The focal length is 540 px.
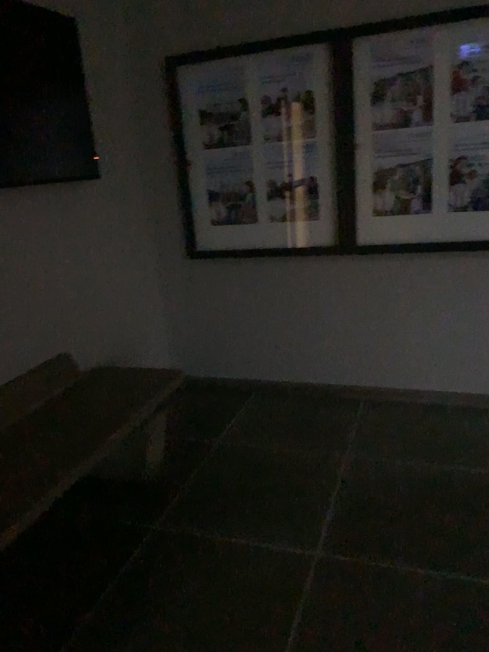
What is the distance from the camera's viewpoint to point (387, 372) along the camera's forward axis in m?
3.15

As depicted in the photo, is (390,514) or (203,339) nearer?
(390,514)

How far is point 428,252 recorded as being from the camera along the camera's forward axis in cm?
288

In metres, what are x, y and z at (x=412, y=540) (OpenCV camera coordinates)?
(0.63, 0.83, 2.02)

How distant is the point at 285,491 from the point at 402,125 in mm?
1882

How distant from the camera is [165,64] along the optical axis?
10.1 ft

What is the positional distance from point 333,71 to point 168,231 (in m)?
1.31

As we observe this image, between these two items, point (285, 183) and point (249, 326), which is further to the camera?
point (249, 326)

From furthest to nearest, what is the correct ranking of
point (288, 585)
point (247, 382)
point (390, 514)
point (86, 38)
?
point (247, 382)
point (86, 38)
point (390, 514)
point (288, 585)

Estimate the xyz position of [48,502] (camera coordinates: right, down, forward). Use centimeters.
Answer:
(-63, 59, 174)

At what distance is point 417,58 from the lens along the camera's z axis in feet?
8.58

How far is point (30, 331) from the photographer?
2.40 m

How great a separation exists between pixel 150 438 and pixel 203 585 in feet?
3.68

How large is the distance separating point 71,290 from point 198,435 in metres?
1.02

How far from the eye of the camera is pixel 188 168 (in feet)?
10.4

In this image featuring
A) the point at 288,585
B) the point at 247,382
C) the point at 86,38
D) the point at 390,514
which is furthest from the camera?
the point at 247,382

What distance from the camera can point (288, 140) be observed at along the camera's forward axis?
295 centimetres

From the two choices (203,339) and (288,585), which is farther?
(203,339)

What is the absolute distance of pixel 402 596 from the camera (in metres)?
1.77

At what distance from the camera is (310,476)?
98.0 inches

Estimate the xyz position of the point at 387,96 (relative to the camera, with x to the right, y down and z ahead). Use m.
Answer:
(0.72, -1.12, 2.72)

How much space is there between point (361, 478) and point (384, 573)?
1.90ft

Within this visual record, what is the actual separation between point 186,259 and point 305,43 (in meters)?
1.39
